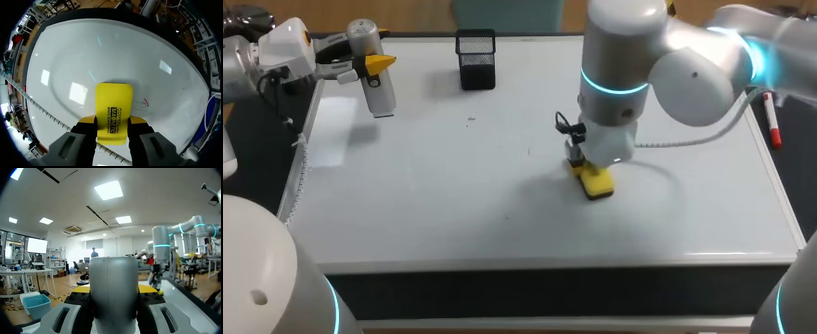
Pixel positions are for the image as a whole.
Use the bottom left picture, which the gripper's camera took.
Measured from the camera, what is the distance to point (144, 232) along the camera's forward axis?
4591mm

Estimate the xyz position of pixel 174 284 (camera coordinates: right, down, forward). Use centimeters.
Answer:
(51.2, 27.5, 47.4)

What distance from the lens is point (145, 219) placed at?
128.32 inches

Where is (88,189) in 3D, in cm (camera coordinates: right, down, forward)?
(-56.7, -151.6, 157.2)

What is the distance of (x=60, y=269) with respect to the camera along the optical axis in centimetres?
416.8

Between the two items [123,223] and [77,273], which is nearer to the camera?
[123,223]

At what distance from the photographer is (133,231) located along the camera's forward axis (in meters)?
4.529

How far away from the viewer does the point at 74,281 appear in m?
3.169

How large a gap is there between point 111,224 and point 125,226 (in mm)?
737

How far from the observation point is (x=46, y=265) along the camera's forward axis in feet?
11.562

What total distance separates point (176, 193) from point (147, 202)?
1004mm

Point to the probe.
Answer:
(114, 302)

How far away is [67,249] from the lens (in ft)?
15.821

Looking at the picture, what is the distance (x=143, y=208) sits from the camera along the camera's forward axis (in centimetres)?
246.1

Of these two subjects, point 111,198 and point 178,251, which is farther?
point 178,251

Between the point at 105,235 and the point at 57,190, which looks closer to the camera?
the point at 57,190

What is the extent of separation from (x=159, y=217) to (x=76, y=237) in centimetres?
501.2

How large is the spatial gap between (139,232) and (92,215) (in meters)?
2.974
